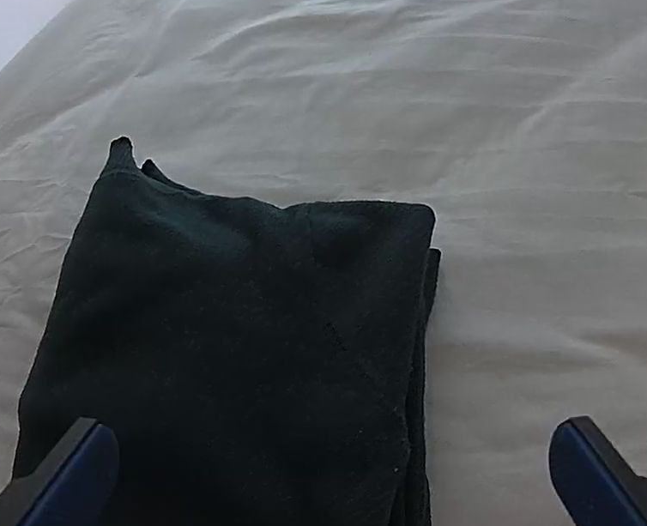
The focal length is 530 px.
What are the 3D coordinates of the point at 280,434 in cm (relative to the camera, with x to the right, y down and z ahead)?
(-2.0, 8.0, 23.5)

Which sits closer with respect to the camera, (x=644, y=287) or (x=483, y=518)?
(x=483, y=518)

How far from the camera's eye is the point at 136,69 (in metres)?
0.579

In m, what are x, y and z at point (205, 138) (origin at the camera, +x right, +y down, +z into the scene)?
(-0.107, -0.112, 0.459)

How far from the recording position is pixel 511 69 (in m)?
0.482

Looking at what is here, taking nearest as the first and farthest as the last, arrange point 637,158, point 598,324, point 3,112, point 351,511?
point 351,511, point 598,324, point 637,158, point 3,112

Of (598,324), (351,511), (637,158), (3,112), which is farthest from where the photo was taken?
(3,112)

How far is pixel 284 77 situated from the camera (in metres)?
0.511

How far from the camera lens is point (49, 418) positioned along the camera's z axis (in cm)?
26.2

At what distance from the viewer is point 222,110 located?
48.6 centimetres

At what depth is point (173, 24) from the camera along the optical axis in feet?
2.112

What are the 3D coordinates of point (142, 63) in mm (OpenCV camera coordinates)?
(-221, -242, 582)

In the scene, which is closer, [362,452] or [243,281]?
[362,452]

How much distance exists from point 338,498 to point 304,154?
286 mm

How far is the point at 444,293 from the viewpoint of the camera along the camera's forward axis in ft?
1.029

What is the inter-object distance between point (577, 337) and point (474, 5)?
0.471 m

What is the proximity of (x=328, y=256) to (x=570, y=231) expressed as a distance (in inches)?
6.72

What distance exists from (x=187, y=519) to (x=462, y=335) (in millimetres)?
180

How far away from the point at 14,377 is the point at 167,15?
21.94 inches

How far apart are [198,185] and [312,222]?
0.144m

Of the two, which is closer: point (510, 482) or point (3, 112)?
point (510, 482)

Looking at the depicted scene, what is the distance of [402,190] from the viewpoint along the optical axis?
0.377m

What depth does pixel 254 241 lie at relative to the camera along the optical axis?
31.1 cm
